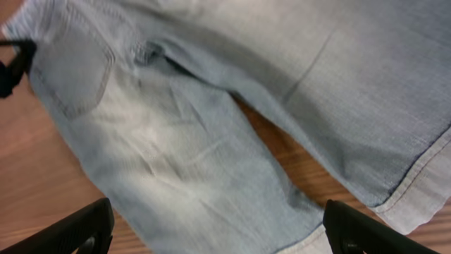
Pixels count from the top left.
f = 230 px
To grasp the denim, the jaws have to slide right.
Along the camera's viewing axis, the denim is 212 mm out.
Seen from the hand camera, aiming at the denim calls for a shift up.
